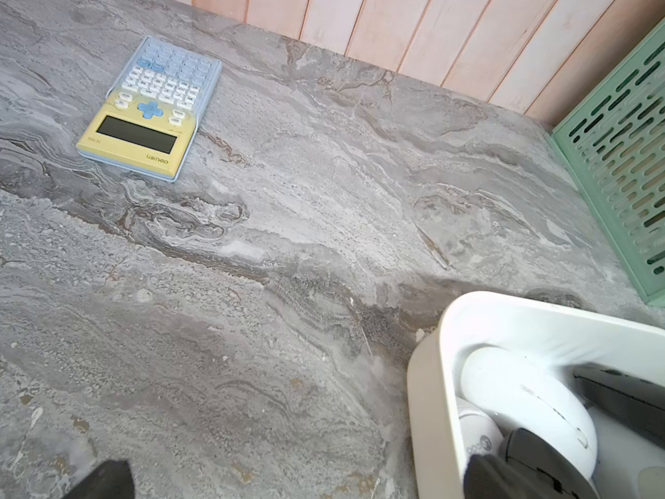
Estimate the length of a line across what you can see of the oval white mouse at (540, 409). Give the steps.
Physical size ≈ 10.7 cm
Opposite edges: (463, 366), (596, 441)
Size in pixels = √((596 - 463)² + (441 - 366)²) = 153 px
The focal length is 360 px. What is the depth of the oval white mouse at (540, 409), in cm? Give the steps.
Distance = focal length × physical size / size in pixels = 360 × 10.7 / 153 = 25.2 cm
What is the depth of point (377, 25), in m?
0.448
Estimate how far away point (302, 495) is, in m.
0.211
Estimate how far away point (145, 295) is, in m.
0.246
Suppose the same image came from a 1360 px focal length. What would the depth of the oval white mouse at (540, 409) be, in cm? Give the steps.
Distance = focal length × physical size / size in pixels = 1360 × 10.7 / 153 = 95.1 cm
